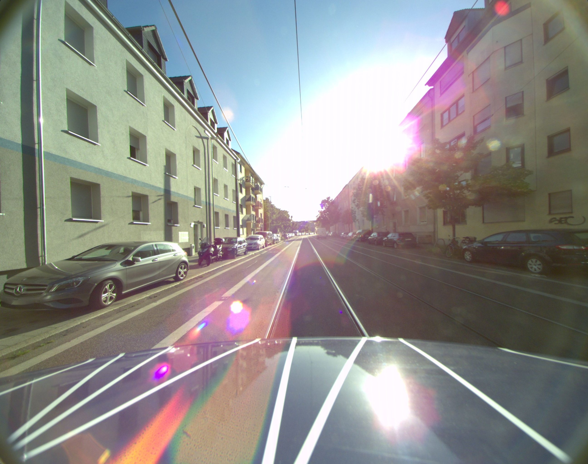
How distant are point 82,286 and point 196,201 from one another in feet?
43.0

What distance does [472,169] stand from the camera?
36.6 ft

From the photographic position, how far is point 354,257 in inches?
504

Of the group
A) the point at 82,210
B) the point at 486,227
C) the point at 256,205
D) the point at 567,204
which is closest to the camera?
the point at 82,210

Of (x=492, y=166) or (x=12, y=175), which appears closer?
(x=12, y=175)

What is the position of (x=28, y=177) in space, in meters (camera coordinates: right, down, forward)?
(-7.91, -1.70, 6.12)

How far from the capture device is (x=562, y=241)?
6318mm

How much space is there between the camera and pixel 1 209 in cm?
557

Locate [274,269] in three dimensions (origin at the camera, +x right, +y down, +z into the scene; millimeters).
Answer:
(-997, 1647, 9761)

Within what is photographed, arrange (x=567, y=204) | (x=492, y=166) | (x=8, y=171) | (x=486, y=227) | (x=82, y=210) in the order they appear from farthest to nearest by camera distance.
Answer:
(x=486, y=227), (x=492, y=166), (x=567, y=204), (x=82, y=210), (x=8, y=171)

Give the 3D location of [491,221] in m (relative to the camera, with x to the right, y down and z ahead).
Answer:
(12.33, -0.81, 12.95)

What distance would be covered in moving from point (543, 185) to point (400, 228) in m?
15.4

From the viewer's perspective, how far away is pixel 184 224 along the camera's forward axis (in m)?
14.0

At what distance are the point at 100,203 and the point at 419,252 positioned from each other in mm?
18974

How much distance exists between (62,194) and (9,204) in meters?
1.36

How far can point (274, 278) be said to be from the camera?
25.7 feet

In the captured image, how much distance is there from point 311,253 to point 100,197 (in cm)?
1230

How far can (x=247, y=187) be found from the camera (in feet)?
104

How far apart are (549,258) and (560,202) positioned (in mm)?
5508

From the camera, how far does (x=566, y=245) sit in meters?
6.19

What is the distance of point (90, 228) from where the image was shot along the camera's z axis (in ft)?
25.8

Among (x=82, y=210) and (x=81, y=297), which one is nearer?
(x=81, y=297)

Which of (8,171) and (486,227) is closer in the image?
(8,171)
